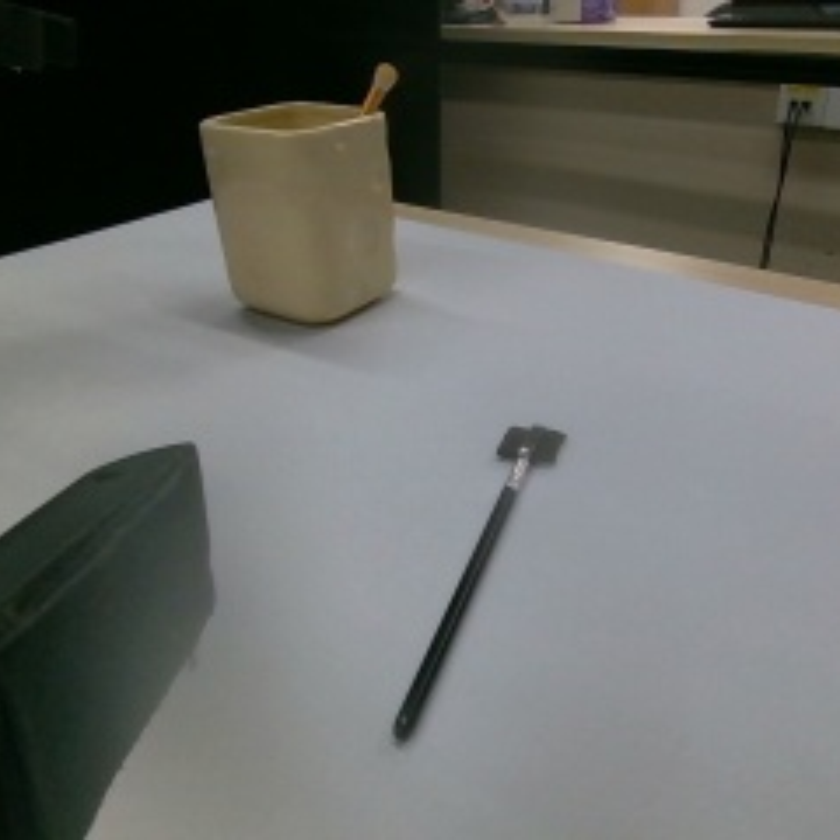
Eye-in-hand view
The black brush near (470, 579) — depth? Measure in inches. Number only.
10.0
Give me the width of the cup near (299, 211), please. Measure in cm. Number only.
9.8
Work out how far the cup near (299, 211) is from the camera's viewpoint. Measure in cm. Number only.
40.3
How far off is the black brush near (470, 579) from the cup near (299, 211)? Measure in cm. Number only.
24.1
